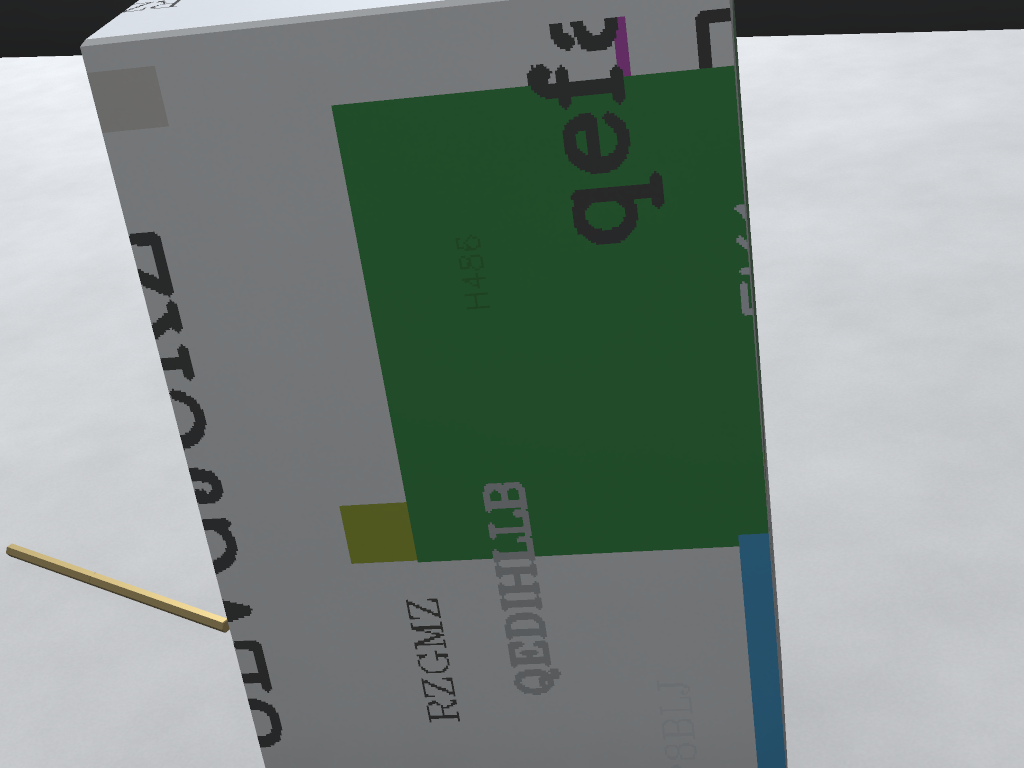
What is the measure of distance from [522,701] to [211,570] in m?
0.16

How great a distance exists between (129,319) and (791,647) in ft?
1.03

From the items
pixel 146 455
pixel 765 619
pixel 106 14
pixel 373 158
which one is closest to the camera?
pixel 373 158

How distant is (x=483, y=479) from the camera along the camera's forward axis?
0.26 meters

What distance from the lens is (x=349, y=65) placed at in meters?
0.23

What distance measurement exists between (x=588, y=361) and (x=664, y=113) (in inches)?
1.63

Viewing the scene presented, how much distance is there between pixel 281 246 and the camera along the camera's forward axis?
0.24 meters

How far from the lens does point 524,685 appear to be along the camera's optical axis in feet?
0.91

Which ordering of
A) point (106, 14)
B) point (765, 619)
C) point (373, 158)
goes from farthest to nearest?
point (106, 14) → point (765, 619) → point (373, 158)

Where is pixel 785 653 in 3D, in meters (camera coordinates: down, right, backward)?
(0.059, 0.060, -0.348)

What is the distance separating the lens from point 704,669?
0.887 feet

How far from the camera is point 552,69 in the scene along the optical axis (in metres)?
0.23

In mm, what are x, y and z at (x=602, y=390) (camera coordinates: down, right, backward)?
(1, 14, -248)

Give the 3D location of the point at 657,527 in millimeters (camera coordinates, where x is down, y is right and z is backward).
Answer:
(23, 24, -258)

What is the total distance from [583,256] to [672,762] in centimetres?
9.7

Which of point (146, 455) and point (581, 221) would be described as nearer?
point (581, 221)

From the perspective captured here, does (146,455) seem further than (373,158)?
Yes

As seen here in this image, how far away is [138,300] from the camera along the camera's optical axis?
23.33 inches

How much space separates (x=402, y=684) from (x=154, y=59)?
116 mm

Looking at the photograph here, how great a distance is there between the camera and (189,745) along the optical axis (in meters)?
0.35

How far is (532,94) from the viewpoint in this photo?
228mm

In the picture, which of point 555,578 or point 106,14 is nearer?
point 555,578

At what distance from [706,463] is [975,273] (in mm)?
292
